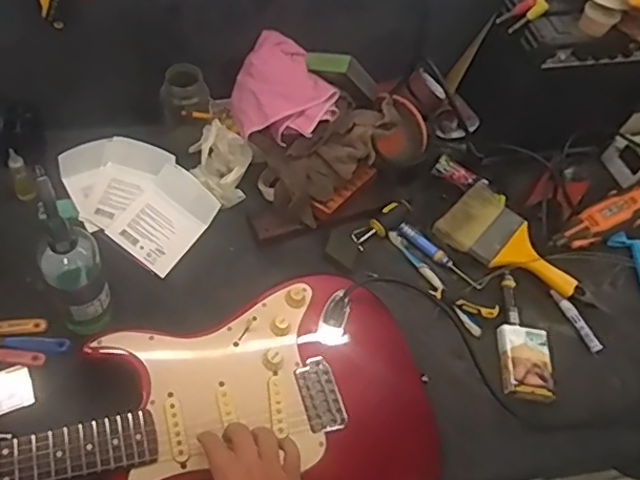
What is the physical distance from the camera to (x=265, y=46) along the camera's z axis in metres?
0.806

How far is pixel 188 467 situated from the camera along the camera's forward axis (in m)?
0.609

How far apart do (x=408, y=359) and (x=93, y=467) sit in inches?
15.30

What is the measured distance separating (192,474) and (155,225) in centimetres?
33.1

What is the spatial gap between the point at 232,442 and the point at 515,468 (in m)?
0.374

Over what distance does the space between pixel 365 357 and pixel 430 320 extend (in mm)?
139

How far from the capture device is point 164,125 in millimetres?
877

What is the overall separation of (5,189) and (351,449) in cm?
56.9

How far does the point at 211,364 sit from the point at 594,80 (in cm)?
67.6

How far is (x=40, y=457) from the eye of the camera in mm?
573

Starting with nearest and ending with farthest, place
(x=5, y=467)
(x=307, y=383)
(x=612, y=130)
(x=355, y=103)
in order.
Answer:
(x=5, y=467) → (x=307, y=383) → (x=355, y=103) → (x=612, y=130)

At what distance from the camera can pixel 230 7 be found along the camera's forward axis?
2.498 ft

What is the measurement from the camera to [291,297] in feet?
2.419

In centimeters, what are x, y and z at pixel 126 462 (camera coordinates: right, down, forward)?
(-19.9, 23.0, 59.1)

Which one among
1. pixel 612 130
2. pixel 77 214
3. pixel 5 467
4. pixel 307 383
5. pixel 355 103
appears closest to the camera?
pixel 5 467

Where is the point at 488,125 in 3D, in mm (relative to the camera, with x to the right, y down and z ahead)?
(246, -172, 923)

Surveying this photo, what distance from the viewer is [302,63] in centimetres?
80.3

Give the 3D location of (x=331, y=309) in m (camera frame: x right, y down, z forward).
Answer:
(0.012, 0.087, 0.751)

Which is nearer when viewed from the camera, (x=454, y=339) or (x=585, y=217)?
(x=454, y=339)

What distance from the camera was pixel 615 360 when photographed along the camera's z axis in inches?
32.96

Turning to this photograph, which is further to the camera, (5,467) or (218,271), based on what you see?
(218,271)

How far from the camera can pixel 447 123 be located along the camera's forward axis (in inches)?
36.93

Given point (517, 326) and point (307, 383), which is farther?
point (517, 326)
